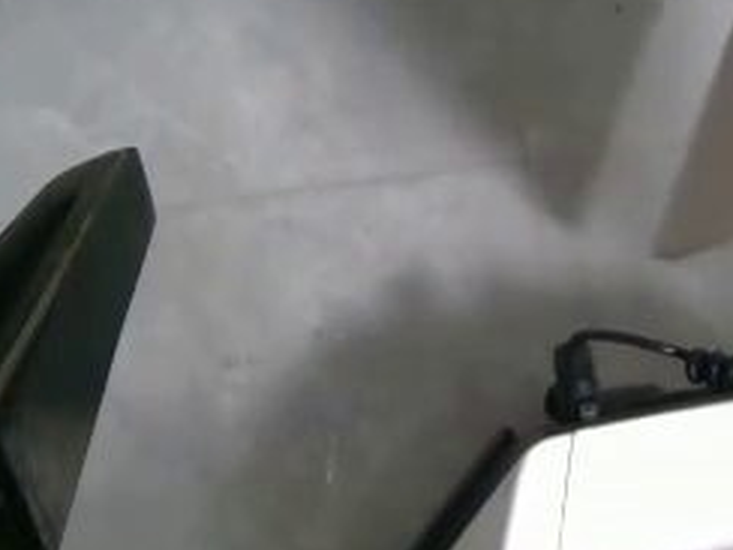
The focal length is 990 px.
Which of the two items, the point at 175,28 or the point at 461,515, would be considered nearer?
the point at 461,515

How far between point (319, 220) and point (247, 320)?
0.10 metres

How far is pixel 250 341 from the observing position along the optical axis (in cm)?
79.7

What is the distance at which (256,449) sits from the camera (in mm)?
786

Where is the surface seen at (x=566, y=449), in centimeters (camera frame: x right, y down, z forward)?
(11.4, 9.8, 55.6)

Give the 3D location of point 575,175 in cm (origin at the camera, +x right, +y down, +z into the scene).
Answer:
(18.1, -8.7, 83.2)

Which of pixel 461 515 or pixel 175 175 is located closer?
pixel 461 515

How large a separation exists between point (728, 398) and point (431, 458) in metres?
0.29

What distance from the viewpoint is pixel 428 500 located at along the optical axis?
0.79 meters

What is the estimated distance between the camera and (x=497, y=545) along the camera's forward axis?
55.2cm

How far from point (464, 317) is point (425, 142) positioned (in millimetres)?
151

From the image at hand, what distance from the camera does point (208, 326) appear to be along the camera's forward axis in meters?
0.80

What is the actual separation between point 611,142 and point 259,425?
38.0 centimetres

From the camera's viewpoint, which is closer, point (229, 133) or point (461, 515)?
point (461, 515)

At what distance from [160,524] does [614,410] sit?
1.239 feet

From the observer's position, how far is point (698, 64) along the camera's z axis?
0.85 meters

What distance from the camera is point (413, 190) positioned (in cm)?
82.2

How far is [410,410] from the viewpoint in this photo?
0.80 meters

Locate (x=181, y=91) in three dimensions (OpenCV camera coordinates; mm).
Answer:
(-152, -153, 818)

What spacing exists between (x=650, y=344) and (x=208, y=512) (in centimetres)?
38.4

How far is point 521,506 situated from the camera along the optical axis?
552 mm
